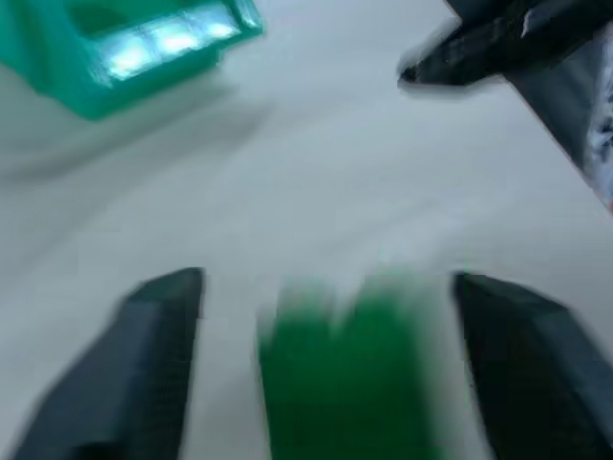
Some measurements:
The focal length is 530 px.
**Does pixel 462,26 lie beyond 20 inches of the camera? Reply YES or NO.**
NO

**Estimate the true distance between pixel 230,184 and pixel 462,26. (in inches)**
4.9

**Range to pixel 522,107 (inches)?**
13.5

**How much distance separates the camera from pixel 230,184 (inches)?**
10.2

